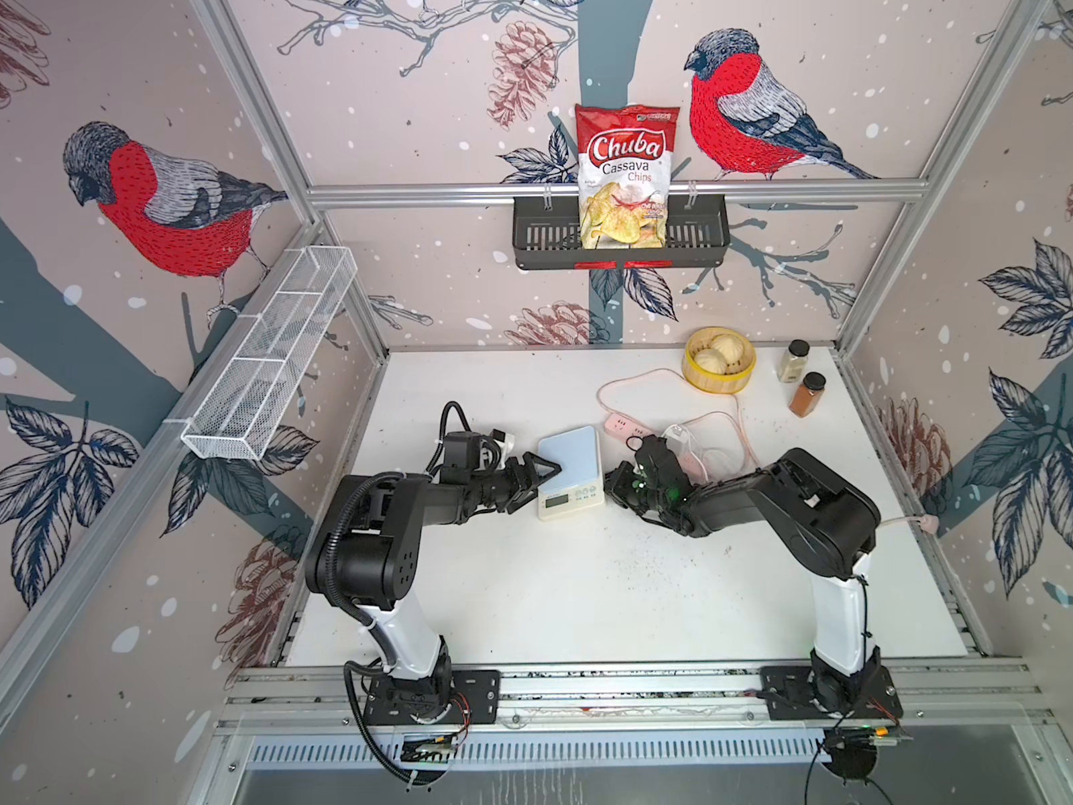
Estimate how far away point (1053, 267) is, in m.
0.71
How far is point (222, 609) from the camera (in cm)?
75.3
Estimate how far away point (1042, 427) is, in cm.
73.8
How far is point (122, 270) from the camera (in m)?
0.60
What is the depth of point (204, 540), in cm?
73.0
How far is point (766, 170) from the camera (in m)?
0.96
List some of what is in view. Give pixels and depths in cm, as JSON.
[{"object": "clear spice jar", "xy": [791, 370], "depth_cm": 112.3}, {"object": "white wire mesh shelf", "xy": [254, 388], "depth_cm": 74.5}]
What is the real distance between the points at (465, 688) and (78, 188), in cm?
81.5
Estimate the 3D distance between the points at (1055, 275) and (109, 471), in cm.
128.3
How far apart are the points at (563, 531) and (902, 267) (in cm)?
91.1
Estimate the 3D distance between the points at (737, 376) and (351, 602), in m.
0.88
